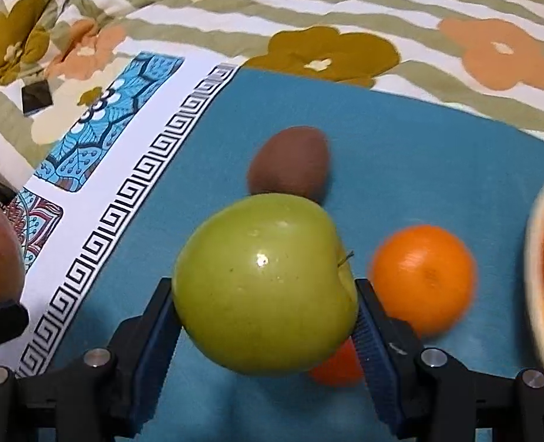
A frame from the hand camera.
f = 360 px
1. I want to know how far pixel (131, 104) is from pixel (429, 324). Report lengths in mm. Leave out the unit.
305
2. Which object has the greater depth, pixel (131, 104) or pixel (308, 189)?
pixel (131, 104)
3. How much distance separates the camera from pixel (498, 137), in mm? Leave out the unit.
249
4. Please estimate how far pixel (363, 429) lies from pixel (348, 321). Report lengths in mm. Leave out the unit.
116
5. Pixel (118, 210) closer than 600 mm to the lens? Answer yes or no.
Yes
